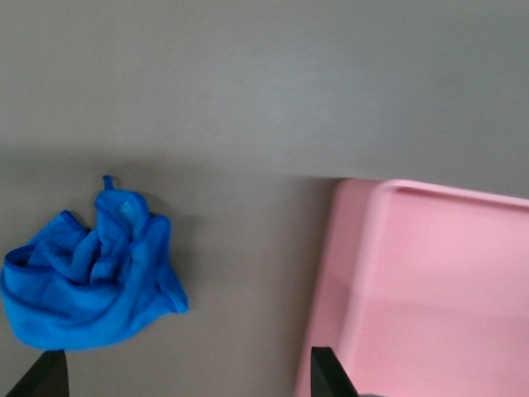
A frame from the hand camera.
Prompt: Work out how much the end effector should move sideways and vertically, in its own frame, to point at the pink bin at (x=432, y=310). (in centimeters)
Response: right: 20.5, down: 5.6

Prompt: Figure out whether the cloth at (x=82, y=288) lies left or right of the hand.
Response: left

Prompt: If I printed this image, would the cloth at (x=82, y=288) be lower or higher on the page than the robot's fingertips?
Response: Higher.

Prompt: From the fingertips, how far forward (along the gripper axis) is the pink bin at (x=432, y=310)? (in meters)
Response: 0.193

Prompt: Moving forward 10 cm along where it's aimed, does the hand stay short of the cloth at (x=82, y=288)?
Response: Yes.

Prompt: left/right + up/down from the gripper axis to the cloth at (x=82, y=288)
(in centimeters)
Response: left: 9.4, down: 2.4

